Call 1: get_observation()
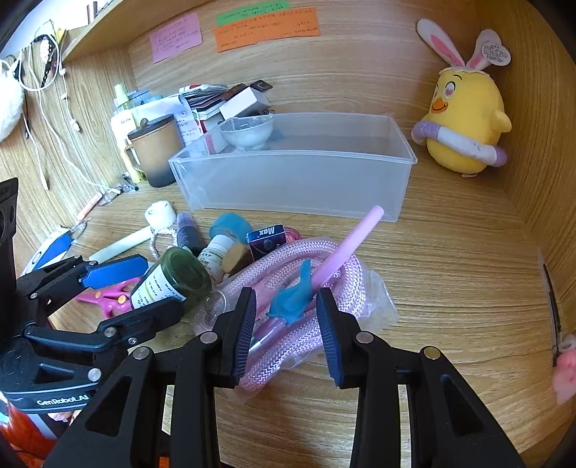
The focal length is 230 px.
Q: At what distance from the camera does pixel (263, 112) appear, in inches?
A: 15.5 inches
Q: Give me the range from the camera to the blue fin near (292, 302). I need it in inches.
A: 4.5 inches
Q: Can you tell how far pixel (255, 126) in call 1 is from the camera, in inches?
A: 13.2 inches
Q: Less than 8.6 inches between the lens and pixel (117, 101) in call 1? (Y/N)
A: N
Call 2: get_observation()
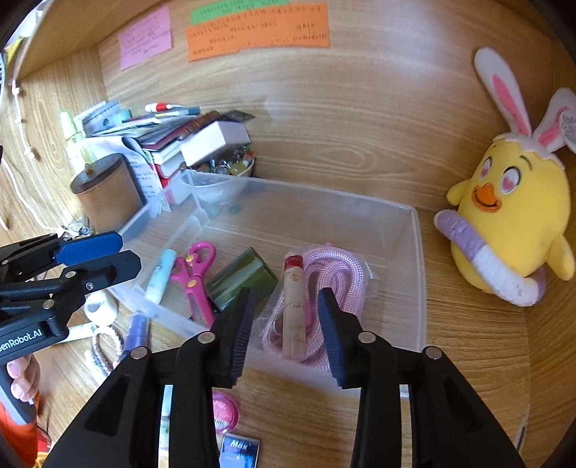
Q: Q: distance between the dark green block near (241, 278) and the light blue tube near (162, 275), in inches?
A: 3.6 inches
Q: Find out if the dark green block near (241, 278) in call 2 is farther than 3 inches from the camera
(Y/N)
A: Y
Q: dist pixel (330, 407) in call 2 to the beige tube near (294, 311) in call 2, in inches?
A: 3.4 inches
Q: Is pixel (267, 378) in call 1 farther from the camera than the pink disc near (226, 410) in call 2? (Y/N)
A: N
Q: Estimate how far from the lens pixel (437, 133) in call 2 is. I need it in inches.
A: 8.7 inches
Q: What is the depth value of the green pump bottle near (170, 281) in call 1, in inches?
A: 4.7 inches
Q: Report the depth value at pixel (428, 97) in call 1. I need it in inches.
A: 12.1 inches
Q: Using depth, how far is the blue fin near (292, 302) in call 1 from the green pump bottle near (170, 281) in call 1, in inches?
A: 2.8 inches
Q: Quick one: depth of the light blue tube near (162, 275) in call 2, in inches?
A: 7.8 inches
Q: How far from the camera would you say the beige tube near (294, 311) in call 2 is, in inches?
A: 5.9 inches
